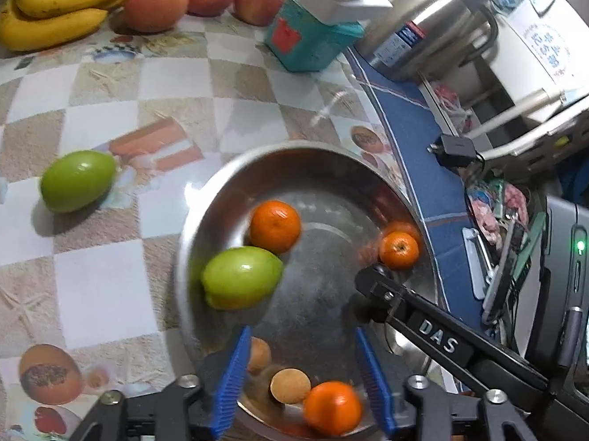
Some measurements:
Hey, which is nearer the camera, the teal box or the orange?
the orange
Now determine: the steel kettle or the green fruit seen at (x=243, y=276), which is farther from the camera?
the steel kettle
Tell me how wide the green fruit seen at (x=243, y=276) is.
1.5 inches
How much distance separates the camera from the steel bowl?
5.7 inches
